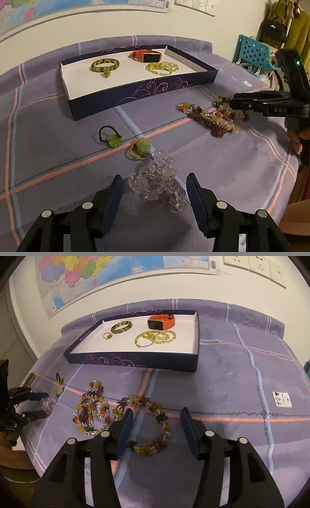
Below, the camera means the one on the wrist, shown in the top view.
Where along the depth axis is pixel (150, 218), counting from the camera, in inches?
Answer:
About 4.0 inches
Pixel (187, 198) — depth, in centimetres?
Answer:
About 11.8 centimetres
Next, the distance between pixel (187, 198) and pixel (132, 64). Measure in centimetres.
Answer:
About 29.5 centimetres
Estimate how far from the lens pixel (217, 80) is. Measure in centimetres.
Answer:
About 32.2 centimetres
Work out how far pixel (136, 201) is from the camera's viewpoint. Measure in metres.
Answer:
About 0.111 metres
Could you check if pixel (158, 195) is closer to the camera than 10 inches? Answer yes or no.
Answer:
Yes
